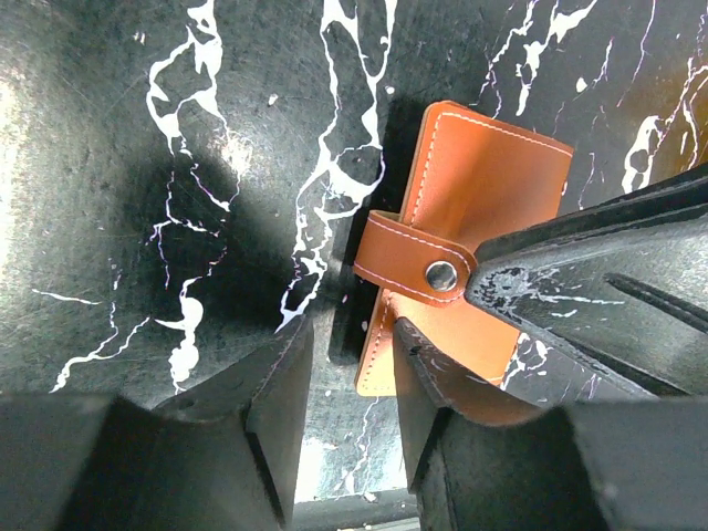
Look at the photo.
From this vantage point, how far off is the narrow strap seen at column 398, row 257 in mm? Use a full sentence.
From where the picture was taken, the narrow strap seen at column 398, row 257 is about 136 mm away.
From this vantage point, how far off is the point at column 446, row 340 in mm? Use a full sentence.
From where the picture was taken, the point at column 446, row 340 is about 166 mm away.
From this vantage point, how far off is the metal snap seen at column 443, row 274 in mm? Use a full sentence.
From where the picture was taken, the metal snap seen at column 443, row 274 is about 132 mm away.
